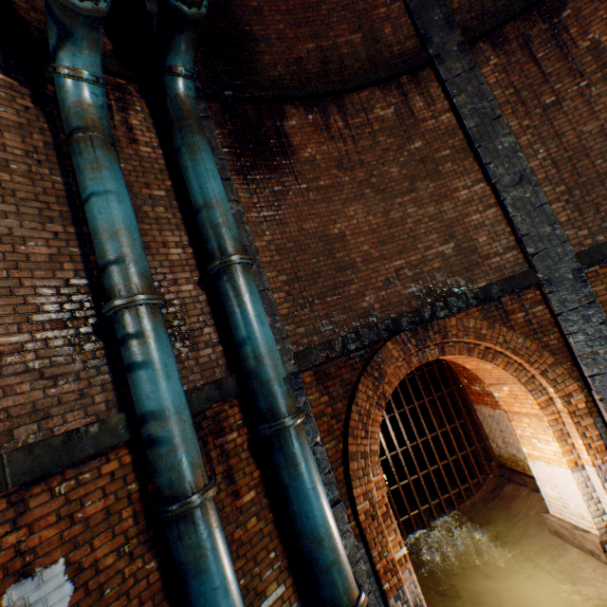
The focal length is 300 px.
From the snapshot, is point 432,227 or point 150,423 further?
point 432,227

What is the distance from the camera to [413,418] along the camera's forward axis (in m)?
11.7

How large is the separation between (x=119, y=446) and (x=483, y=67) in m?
8.87

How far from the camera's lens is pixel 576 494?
5285mm

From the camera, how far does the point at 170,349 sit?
317cm

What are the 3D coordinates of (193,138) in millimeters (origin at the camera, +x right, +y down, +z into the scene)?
(-1535, -2306, 4254)

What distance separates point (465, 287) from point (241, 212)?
170 inches

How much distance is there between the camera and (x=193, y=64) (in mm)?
4344

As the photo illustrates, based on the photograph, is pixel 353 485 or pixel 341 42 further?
pixel 341 42

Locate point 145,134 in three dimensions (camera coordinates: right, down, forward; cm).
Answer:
(-236, -253, 454)

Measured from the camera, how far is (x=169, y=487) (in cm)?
278

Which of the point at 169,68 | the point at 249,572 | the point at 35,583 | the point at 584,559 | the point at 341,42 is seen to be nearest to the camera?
the point at 35,583

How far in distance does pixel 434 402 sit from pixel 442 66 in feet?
25.4

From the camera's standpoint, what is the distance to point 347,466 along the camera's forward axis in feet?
14.5

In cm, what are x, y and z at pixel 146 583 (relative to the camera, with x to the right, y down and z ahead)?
(-146, 261, 282)

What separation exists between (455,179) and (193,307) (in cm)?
554

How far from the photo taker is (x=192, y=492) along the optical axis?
2.80 metres

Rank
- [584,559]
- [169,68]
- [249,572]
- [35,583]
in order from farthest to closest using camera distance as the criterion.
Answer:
[584,559]
[169,68]
[249,572]
[35,583]

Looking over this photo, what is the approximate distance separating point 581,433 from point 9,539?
24.9ft

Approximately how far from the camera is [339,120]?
6227mm

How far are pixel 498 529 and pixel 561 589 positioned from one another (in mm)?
1519

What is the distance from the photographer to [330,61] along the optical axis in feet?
21.1

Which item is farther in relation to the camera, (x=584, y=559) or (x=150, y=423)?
(x=584, y=559)
